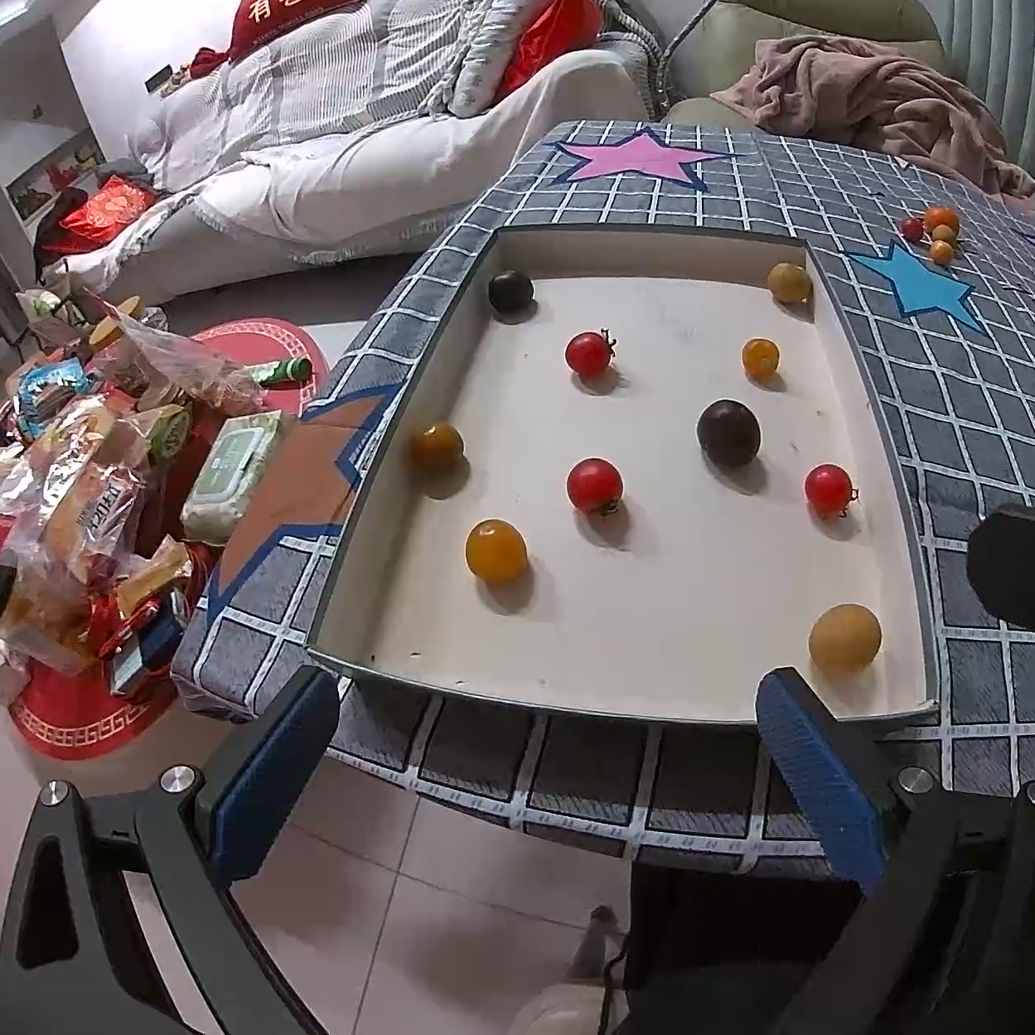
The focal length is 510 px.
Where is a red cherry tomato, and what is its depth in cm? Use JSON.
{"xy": [594, 486], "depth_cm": 19.5}
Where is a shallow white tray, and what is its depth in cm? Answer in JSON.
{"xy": [659, 610], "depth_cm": 18.3}
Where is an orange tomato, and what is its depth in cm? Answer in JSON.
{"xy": [935, 217], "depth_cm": 31.5}
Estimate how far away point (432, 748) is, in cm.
16.4
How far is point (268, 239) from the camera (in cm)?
116.4
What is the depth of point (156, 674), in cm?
34.9
